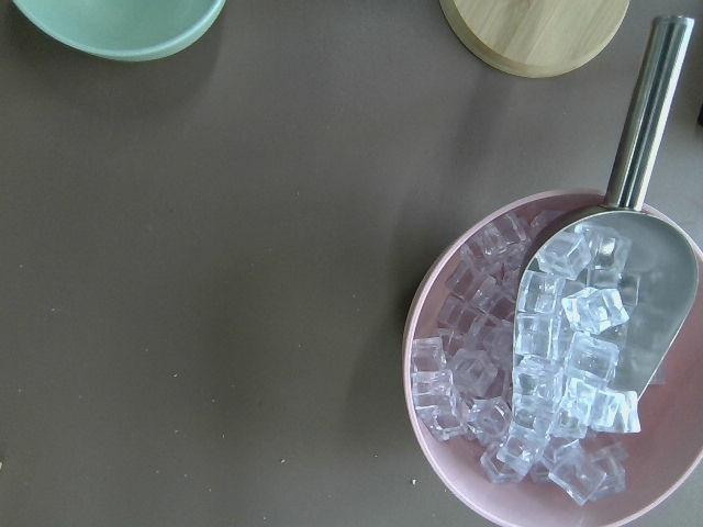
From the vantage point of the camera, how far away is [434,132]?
368mm

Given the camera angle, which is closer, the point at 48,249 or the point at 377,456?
the point at 48,249

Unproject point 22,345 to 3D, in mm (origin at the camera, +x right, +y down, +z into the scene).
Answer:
(-220, 56, 338)

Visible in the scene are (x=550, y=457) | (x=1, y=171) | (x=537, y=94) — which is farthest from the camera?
(x=537, y=94)

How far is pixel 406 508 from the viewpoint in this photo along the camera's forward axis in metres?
0.375

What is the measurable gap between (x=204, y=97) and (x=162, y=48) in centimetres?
6.2

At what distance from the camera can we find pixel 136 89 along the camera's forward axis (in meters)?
0.342

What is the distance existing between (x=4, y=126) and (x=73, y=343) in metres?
0.149

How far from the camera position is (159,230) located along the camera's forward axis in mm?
346

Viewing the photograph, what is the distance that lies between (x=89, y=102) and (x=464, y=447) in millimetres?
339

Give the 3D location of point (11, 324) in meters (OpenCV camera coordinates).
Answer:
(-0.227, 0.042, 0.336)

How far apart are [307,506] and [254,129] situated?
0.271m

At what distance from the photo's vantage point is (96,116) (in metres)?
0.339

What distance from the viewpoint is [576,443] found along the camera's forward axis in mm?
308

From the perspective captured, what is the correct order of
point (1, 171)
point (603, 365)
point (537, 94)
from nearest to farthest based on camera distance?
point (603, 365), point (1, 171), point (537, 94)

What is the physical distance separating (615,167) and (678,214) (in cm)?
17.5

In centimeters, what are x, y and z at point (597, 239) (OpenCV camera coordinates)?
(13.5, -1.2, 28.1)

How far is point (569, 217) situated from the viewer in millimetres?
269

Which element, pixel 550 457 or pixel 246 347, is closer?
pixel 550 457

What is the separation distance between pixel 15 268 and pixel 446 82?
1.057 ft

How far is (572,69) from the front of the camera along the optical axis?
0.379 metres

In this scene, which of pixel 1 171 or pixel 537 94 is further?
pixel 537 94

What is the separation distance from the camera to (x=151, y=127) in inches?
13.53
